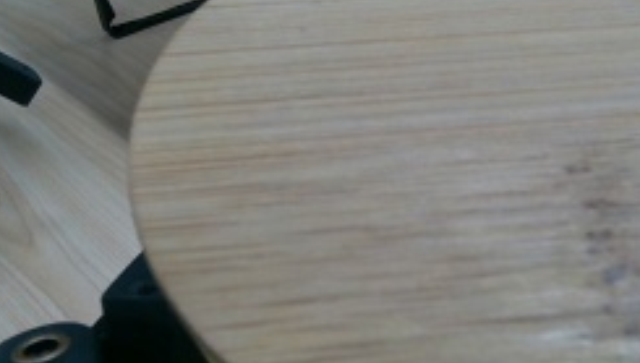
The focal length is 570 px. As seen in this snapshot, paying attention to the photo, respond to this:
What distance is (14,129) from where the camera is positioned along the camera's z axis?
1.288ft

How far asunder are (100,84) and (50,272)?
6.71 inches

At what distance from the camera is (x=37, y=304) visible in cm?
29.2

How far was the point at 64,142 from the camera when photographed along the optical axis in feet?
1.255

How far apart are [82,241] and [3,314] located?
0.166ft

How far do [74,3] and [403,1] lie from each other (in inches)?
20.84

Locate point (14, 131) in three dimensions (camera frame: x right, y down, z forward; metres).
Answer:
(-0.194, -0.032, 0.391)

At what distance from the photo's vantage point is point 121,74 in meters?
0.441

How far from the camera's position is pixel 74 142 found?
15.06 inches

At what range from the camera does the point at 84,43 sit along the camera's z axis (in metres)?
0.473

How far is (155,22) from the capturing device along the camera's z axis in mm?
493

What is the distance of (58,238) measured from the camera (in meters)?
0.323

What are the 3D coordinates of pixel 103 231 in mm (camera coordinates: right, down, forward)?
(-116, 27, 327)

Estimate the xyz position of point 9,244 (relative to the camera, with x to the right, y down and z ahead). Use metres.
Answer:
(-0.162, 0.033, 0.321)

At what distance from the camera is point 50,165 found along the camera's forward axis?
36.7cm
